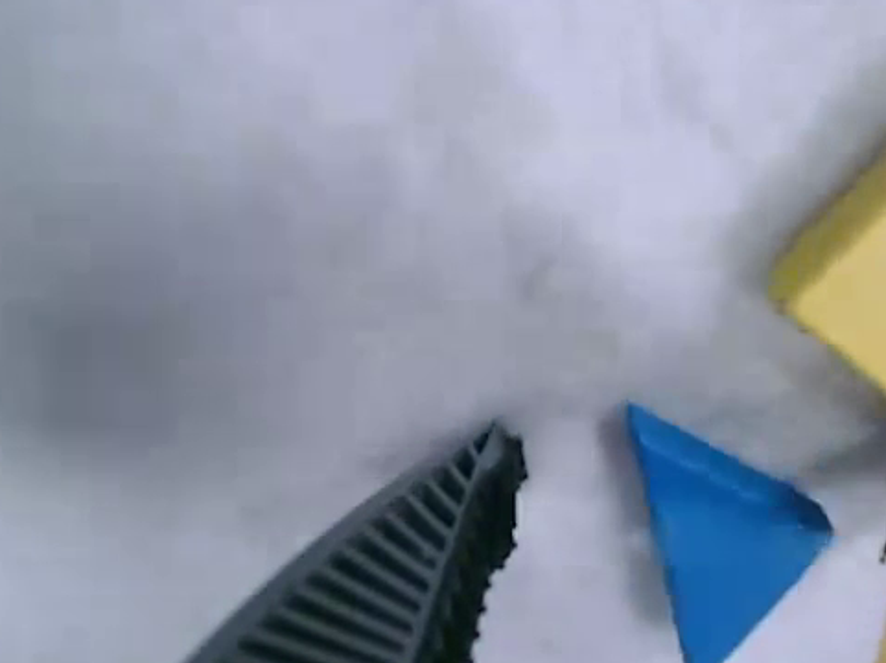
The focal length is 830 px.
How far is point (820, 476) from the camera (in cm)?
12.0
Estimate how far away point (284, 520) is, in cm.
12.3
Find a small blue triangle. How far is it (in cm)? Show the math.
Location: (719, 546)
Edges: (658, 549), (822, 509)
Size in the image = sqrt((822 - 658)^2 + (549 - 509)^2) = 169 px
Physical size: about 2.4 cm
Distance from the camera = focal length * physical size / size in the image = 830 * 2.4 / 169 = 11.8 cm
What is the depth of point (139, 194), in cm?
10.1
